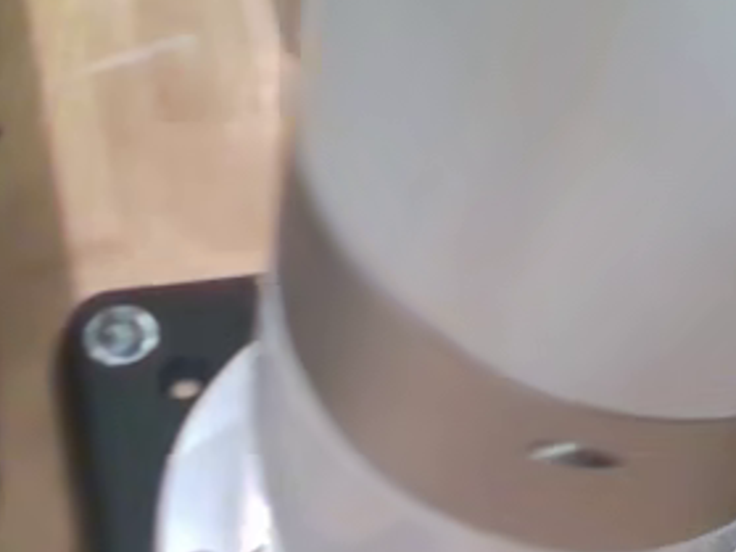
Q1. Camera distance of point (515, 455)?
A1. Its depth is about 181 mm.

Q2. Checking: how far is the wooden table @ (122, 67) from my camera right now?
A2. 405 mm or so.

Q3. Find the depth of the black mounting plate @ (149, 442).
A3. Around 345 mm.

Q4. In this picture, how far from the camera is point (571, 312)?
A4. It's 155 mm away.

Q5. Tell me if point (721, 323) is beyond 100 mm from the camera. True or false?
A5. True.

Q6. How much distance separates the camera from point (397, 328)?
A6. The depth is 177 mm.

